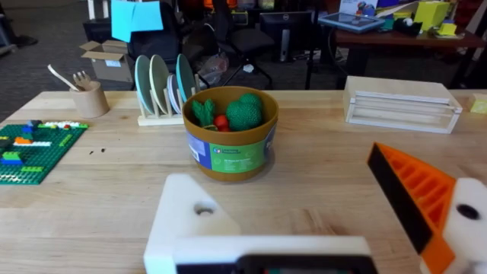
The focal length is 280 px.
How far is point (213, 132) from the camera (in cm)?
34.8
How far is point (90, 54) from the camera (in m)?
2.77
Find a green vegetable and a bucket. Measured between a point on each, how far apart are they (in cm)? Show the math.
Green vegetable: at (245, 113), depth ≈ 40.7 cm
Bucket: at (227, 155), depth ≈ 37.2 cm
Difference across the image ≈ 6.5 cm
Depth difference = 40.7 - 37.2 = 3.5 cm
Total distance = sqrt(difference across the image^2 + depth difference^2) = sqrt(6.5^2 + 3.5^2) = 7.4 cm
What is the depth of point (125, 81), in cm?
288.2
